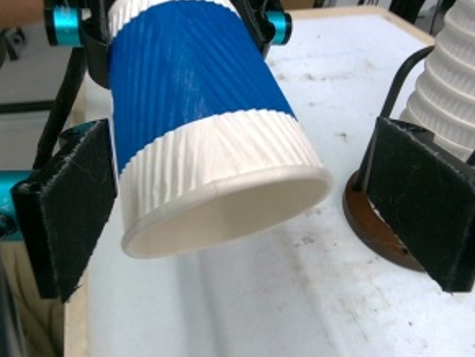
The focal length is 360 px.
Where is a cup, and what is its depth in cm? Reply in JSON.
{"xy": [223, 172], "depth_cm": 9.1}
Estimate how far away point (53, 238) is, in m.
0.074
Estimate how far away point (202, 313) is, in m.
0.229
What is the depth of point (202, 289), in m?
0.241
